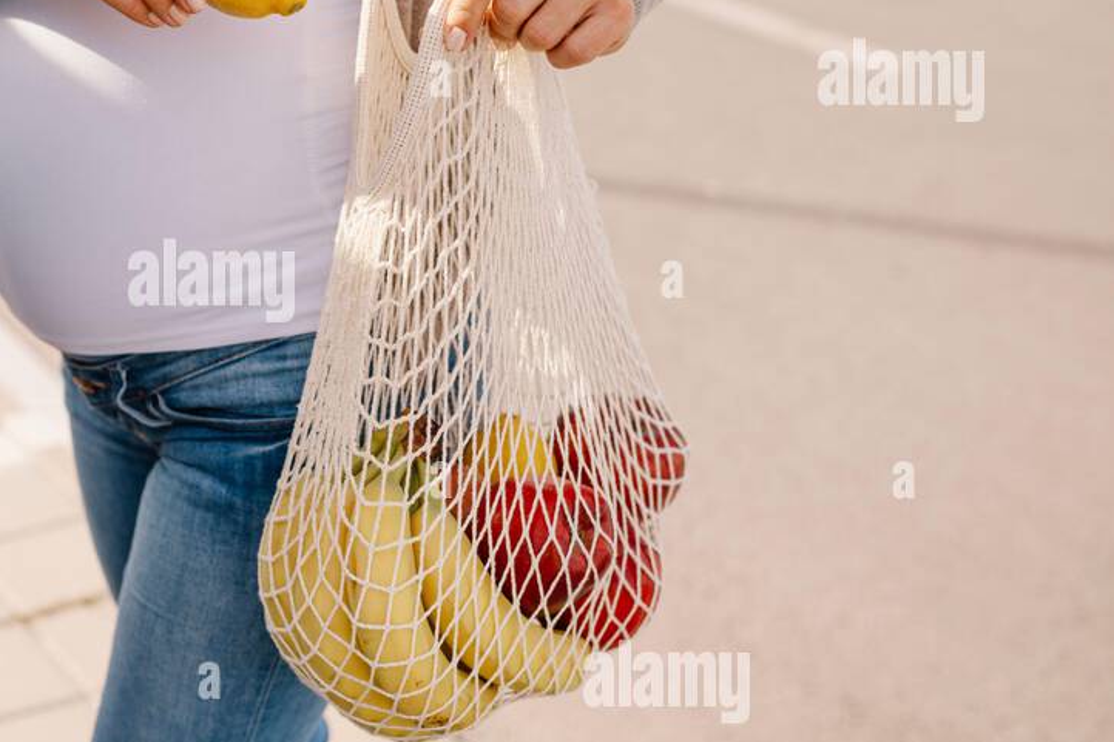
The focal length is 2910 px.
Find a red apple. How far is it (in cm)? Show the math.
Pixel: (624, 451)
Opposite edges: (553, 426), (684, 472)
Apparent size = √((684 - 553)² + (472 - 426)²) = 139 px
Actual size ≈ 7.7 cm
Depth = focal length × actual size / apparent size = 2910 × 7.7 / 139 = 161.2 cm
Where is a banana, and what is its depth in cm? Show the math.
Pixel: (403, 616)
Opposite edges: (366, 482), (438, 730)
Apparent size = √((438 - 366)² + (730 - 482)²) = 258 px
Actual size ≈ 13.7 cm
Depth = focal length × actual size / apparent size = 2910 × 13.7 / 258 = 154.5 cm
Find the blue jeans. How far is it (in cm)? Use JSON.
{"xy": [198, 673], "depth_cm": 165.6}
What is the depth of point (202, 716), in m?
1.664
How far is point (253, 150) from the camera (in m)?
1.600
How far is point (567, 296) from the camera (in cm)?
159.4
